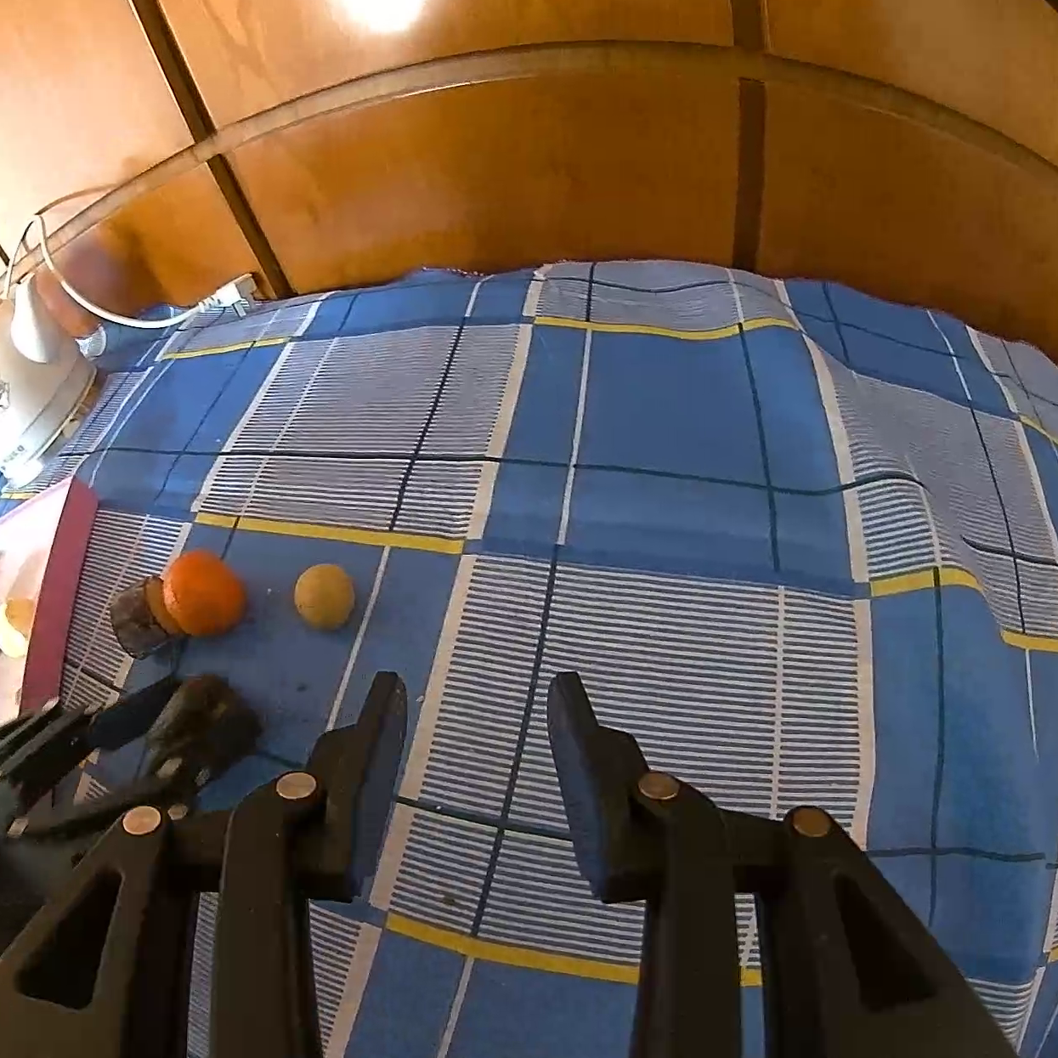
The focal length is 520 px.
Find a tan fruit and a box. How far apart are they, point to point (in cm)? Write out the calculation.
Tan fruit: at (324, 597), depth: about 21.2 cm
Box: at (59, 583), depth: about 24.9 cm
Gap across the image: about 19.6 cm
Depth gap = 24.9 - 21.2 = 3.7 cm
Distance = sqrt(gap across the image^2 + depth gap^2) = sqrt(19.6^2 + 3.7^2) = 19.9 cm
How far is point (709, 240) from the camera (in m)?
0.300
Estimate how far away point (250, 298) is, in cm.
40.6
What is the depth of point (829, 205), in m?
0.239
